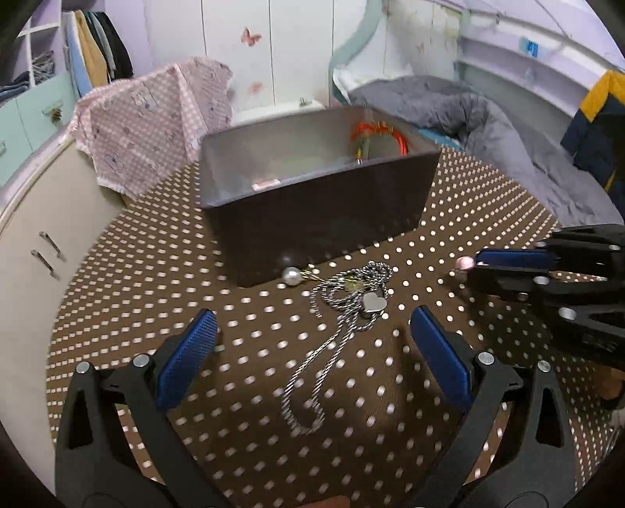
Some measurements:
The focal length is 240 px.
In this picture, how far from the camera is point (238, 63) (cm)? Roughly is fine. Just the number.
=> 111
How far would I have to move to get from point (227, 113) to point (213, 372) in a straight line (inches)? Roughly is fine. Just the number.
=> 51
